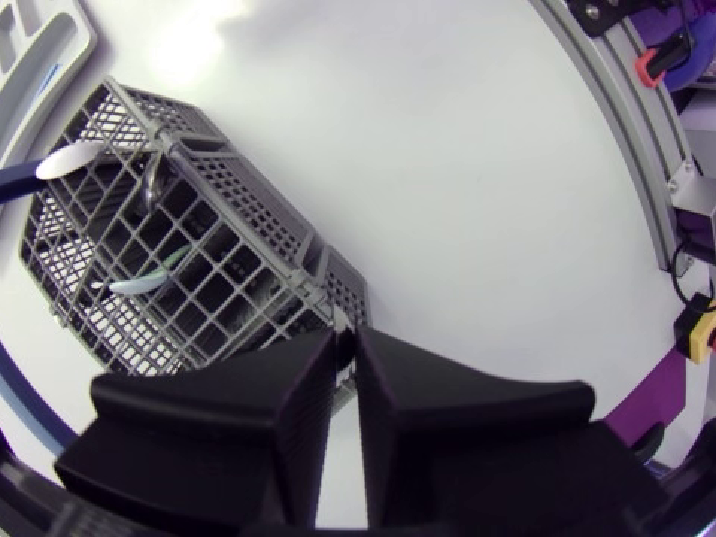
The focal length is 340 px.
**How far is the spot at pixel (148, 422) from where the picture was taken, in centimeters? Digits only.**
3.7

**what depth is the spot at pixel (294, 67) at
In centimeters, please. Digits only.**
22.5

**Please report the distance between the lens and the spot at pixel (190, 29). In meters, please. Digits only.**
0.208

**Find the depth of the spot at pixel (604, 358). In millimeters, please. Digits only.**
322

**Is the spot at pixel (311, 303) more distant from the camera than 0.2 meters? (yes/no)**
No

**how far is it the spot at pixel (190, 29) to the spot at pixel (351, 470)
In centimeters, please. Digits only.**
49.3

